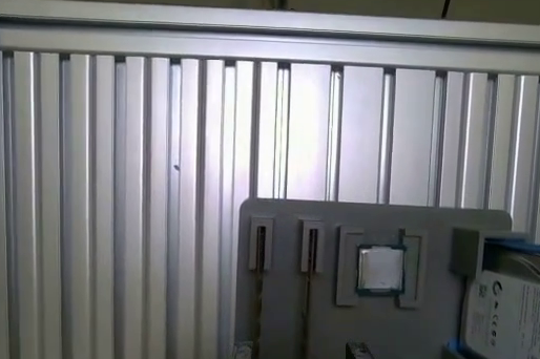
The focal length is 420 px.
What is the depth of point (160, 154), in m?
0.31
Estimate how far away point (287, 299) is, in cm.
30.8
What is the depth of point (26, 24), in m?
0.29
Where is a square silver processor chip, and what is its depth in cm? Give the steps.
Position in the image: (380, 262)
Endpoints: (380, 246), (380, 293)
Span in the image = 293 - 246 = 47 px
Real span ≈ 3.5 cm
Distance from the camera = focal length × real span / span in the image = 420 × 3.5 / 47 = 31.3 cm
